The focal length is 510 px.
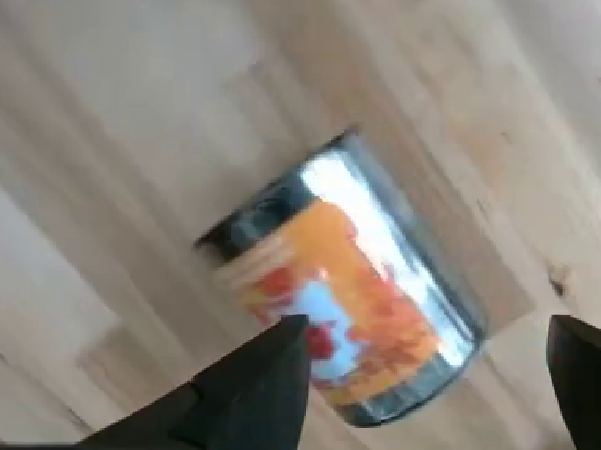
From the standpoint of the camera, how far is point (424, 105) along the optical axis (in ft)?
0.743

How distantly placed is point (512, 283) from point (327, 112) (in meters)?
0.124

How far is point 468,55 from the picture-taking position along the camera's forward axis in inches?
8.65

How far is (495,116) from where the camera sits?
0.225 m

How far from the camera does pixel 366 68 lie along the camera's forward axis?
0.225 meters

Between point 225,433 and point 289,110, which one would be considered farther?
point 289,110

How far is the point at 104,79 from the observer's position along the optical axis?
235mm

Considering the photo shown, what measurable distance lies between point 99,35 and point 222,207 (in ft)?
0.281

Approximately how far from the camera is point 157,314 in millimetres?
258

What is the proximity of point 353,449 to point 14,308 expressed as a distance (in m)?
0.180

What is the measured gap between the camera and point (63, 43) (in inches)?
9.16

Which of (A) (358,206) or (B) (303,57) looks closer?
(A) (358,206)

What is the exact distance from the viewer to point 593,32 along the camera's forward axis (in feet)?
0.697

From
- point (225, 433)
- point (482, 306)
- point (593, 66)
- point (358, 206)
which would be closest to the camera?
point (225, 433)

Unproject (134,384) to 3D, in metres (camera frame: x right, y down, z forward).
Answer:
(-0.081, 0.080, 0.268)

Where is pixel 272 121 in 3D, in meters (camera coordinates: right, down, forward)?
(-0.011, -0.046, 0.233)

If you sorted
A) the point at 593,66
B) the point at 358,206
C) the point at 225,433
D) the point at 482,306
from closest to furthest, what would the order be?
the point at 225,433 < the point at 358,206 < the point at 593,66 < the point at 482,306

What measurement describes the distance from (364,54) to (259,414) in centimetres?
18.5

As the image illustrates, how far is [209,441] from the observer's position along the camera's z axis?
0.196ft

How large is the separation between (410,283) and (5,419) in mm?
222

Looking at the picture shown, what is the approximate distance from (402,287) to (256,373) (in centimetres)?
10.4

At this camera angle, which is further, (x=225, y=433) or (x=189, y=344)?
(x=189, y=344)

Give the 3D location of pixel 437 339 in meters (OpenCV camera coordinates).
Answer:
(0.049, 0.041, 0.176)
